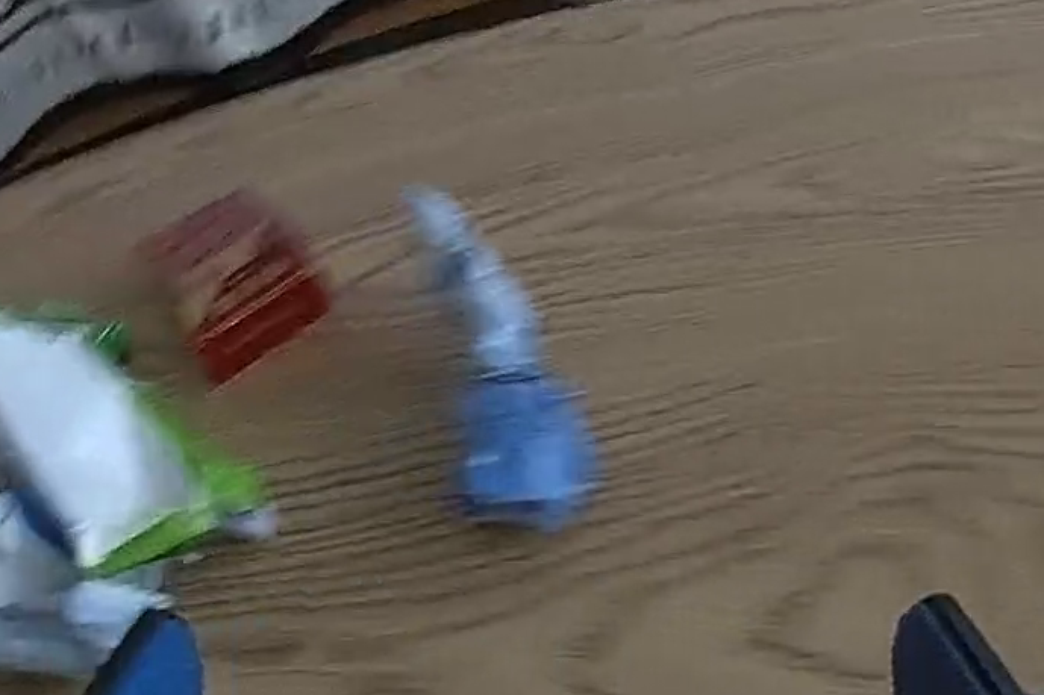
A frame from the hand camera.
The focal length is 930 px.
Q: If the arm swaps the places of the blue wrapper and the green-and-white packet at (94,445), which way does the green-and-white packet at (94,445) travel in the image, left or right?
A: right
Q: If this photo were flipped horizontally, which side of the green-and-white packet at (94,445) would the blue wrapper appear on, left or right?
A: left
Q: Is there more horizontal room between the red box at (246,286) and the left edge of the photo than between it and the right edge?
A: no
